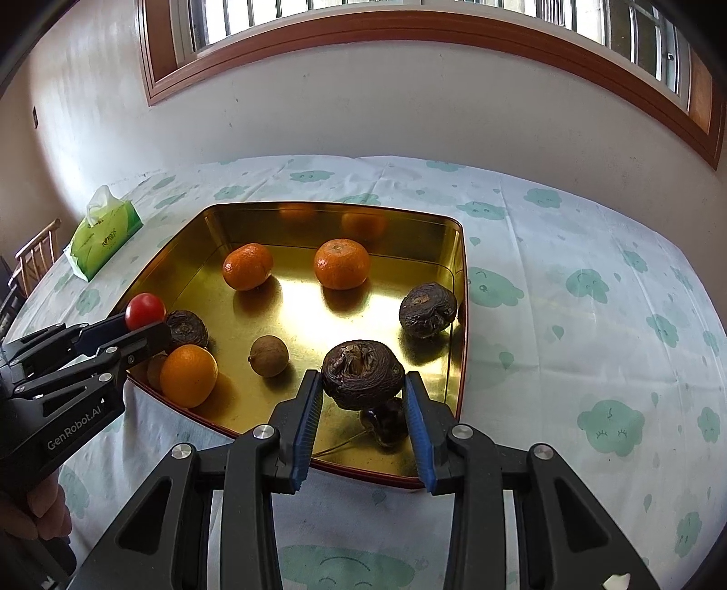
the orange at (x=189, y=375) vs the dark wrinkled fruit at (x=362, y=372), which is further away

the orange

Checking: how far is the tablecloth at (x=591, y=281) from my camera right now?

8.4 inches

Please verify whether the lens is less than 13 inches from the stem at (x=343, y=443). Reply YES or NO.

YES

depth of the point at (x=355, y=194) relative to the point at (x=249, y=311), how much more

4.5 inches

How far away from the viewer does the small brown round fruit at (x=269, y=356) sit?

6.2 inches

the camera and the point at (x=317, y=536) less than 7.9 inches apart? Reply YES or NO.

YES

